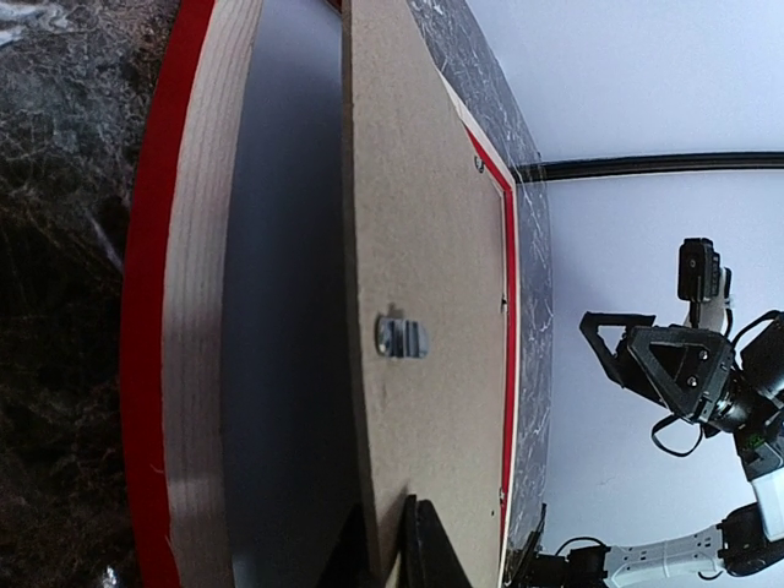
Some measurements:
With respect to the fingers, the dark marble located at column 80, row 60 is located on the left.
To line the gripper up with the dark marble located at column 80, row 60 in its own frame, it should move 7.2 cm left and 10.8 cm up.
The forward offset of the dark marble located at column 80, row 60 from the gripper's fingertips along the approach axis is 2.2 cm.
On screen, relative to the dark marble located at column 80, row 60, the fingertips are lower.
